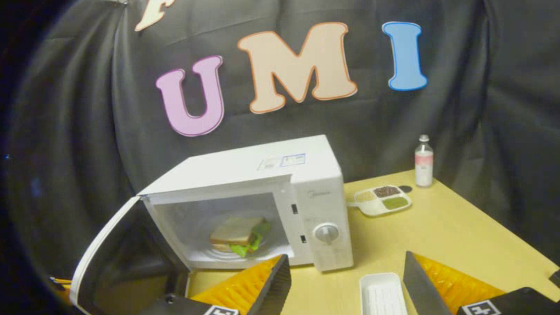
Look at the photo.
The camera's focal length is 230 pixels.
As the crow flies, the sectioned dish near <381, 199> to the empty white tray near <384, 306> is 399 millimeters.
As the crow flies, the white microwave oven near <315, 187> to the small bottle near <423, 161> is 476 millimeters.
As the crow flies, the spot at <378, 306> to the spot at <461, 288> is 316 millimeters.
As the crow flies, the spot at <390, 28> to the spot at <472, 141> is 643 millimeters.
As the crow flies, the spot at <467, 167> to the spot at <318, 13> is 949 millimeters.
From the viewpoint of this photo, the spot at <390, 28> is 593 millimeters away.
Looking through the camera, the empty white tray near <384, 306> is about 271 millimeters away.
